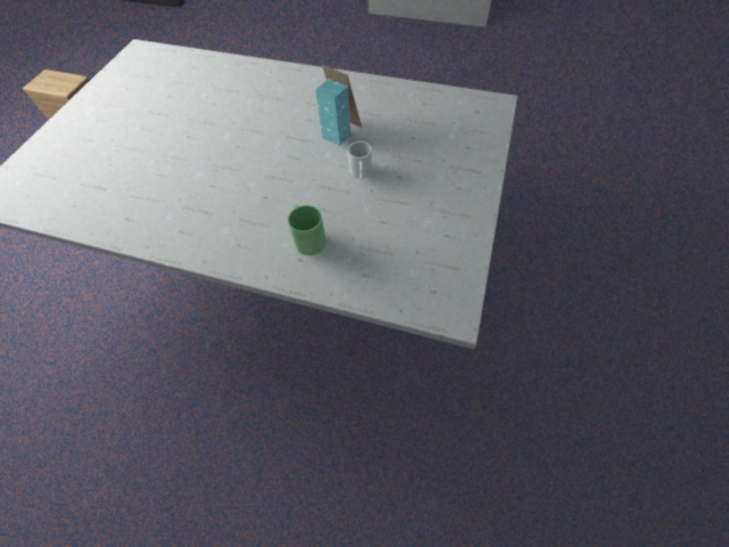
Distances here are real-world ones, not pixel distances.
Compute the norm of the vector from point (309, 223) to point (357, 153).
About 28 cm.

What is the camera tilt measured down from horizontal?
About 58 deg.

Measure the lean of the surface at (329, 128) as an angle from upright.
About 0 deg.

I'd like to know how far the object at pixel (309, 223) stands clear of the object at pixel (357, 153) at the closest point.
About 19 cm.

